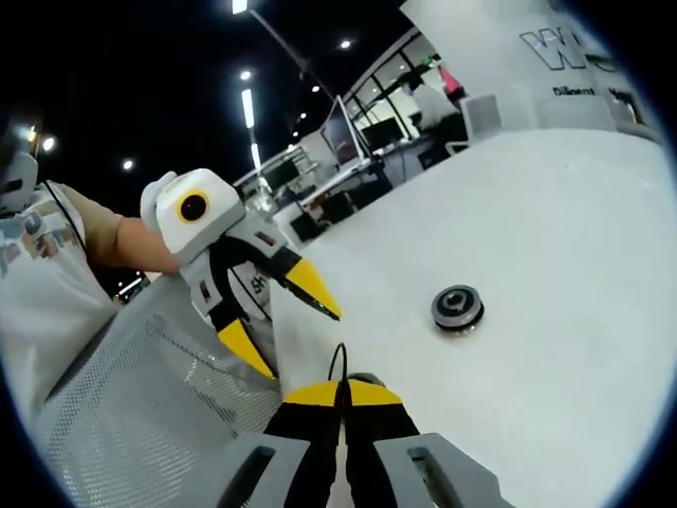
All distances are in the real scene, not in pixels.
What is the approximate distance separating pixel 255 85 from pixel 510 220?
3.214 m

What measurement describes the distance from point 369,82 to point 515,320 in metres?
4.263

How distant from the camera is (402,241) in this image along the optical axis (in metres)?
0.332

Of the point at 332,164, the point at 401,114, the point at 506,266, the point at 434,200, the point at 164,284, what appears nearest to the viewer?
the point at 506,266

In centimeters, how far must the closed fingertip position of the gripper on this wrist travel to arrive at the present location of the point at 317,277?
6.6

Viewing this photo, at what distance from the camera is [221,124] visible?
2.411 meters

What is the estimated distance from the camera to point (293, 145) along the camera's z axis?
14.033 ft

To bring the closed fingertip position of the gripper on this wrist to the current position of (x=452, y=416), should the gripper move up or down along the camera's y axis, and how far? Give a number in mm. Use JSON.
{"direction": "down", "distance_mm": 28}

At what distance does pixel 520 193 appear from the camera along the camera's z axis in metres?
0.255

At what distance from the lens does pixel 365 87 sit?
2.985 metres

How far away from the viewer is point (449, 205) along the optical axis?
353mm

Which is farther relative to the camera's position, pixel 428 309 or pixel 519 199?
pixel 519 199

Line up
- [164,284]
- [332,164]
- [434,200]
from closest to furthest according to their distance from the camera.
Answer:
[164,284] → [434,200] → [332,164]

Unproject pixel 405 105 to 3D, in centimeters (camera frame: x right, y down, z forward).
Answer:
(102.3, -260.5, 274.8)

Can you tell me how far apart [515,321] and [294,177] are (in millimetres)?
3392

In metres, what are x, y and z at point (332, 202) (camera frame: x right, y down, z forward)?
(-0.114, -0.916, 2.968)

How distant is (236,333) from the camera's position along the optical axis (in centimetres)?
13.5

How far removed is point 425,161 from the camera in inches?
68.59

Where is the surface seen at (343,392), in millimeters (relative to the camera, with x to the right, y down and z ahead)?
(1, 57, 95)

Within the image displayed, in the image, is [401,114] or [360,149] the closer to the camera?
[360,149]

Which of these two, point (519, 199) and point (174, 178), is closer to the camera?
point (174, 178)

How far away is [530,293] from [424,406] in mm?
124

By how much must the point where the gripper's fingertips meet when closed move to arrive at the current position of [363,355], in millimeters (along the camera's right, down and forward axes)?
(16, 14, 64)

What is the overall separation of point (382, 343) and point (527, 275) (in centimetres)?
14.9

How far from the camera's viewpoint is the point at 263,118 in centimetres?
295.5

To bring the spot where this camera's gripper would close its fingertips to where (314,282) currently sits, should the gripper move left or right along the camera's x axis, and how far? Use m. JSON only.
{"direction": "left", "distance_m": 0.022}

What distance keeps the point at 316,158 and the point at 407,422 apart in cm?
481.7
